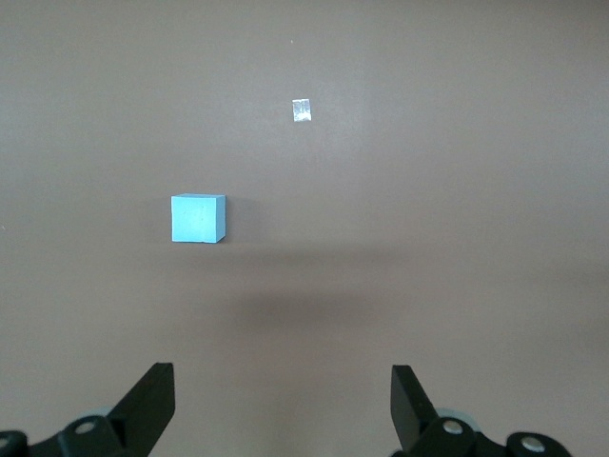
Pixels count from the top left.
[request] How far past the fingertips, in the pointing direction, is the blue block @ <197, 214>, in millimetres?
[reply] 337
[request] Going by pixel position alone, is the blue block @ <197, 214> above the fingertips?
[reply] yes
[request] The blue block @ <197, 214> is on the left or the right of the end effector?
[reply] left
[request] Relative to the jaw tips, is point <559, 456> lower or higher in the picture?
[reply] lower
